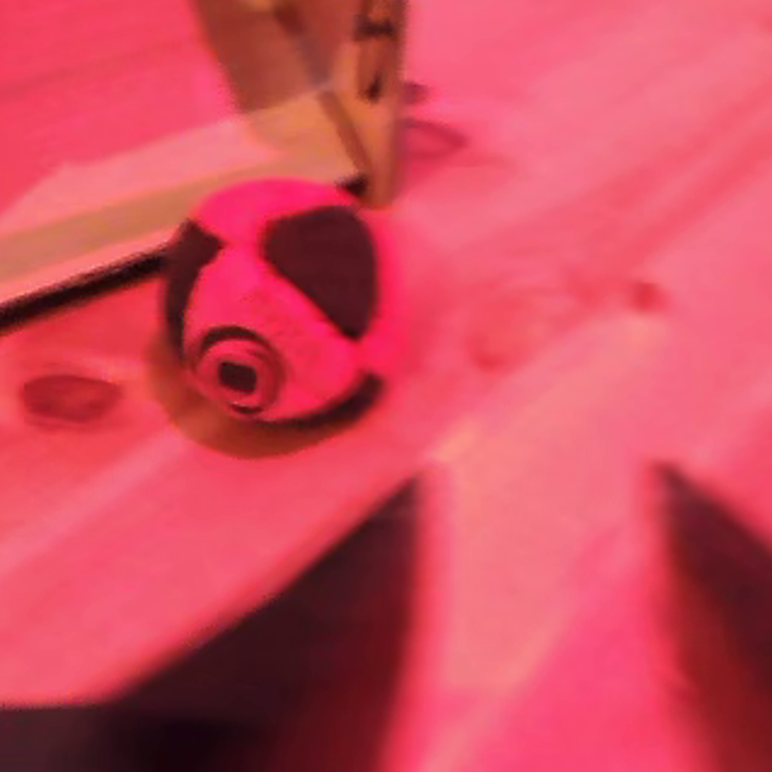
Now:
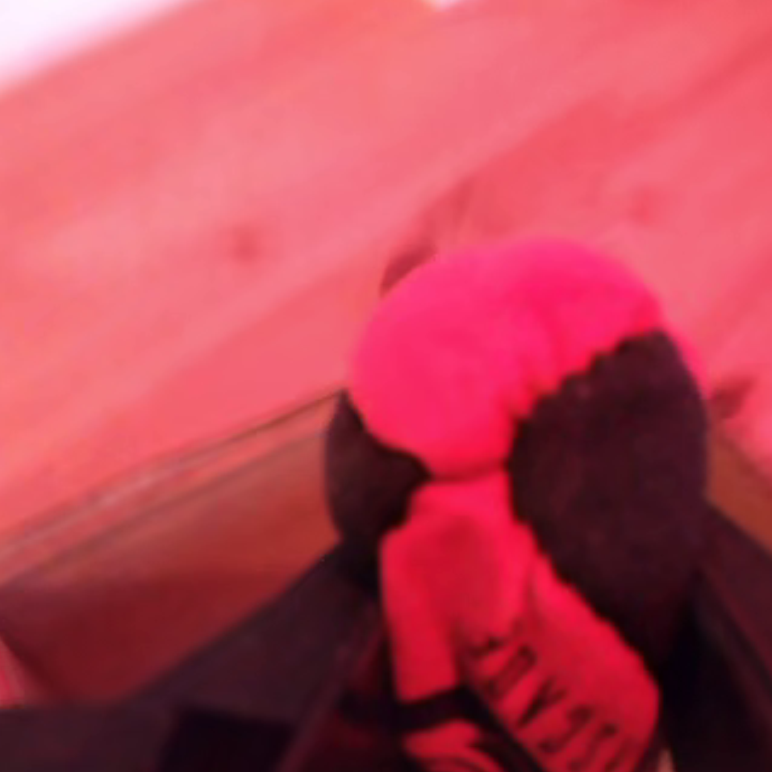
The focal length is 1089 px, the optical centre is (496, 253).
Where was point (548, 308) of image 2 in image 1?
moved
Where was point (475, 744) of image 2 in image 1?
moved
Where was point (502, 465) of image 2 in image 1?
moved
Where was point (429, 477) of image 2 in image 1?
moved
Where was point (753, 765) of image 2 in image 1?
on the gripper
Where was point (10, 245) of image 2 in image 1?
out of view
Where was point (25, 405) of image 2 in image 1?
out of view
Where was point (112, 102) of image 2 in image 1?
out of view
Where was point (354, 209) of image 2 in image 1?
out of view
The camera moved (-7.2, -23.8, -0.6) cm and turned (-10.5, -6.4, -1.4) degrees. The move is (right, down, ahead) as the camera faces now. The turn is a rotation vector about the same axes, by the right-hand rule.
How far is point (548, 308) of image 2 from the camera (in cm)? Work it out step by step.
In image 1: it moved, so can't triangulate
Depth: about 9.6 cm
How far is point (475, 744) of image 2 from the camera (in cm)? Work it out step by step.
In image 1: it moved, so can't triangulate
Depth: about 9.0 cm
